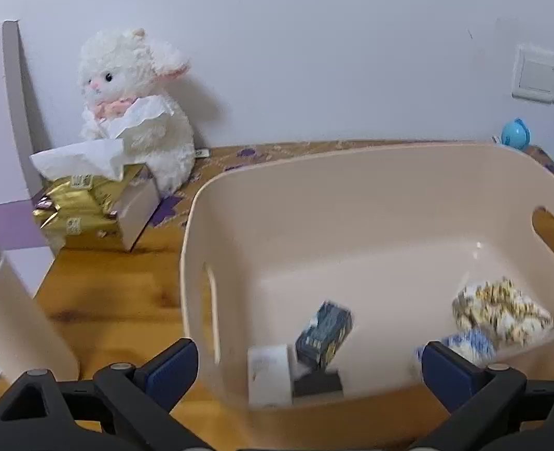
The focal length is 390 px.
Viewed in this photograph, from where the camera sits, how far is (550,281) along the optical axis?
0.278m

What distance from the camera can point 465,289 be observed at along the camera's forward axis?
0.314 metres

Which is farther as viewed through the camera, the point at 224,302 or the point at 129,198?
the point at 129,198

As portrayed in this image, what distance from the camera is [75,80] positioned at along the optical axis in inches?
21.15

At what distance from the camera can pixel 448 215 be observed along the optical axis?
0.357 metres

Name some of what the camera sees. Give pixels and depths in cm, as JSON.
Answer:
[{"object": "white plush", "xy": [134, 105], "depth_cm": 44.3}, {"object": "little blue toy", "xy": [516, 132], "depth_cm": 48.3}, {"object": "dark box", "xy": [323, 335], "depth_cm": 28.6}, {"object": "gold tissue pack", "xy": [91, 212], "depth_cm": 41.5}, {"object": "bin", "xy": [415, 163], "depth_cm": 32.2}, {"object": "table", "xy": [113, 287], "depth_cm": 38.4}]

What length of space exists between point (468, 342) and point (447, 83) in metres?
0.423

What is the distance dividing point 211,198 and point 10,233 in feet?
1.712

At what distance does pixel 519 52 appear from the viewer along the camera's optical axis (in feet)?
1.562

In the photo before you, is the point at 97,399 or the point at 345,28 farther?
the point at 345,28

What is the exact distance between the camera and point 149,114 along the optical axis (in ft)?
1.460

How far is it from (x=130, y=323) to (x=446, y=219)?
1.065 feet

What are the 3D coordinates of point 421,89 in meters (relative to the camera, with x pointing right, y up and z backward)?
(0.215, 0.212, -0.536)

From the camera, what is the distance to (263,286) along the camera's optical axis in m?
0.359

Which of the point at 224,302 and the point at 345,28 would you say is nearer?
the point at 224,302

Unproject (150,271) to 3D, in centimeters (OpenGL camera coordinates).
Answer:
(-13.6, -4.7, -39.7)

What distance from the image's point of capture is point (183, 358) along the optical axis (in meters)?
0.125

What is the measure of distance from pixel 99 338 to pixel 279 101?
410 mm
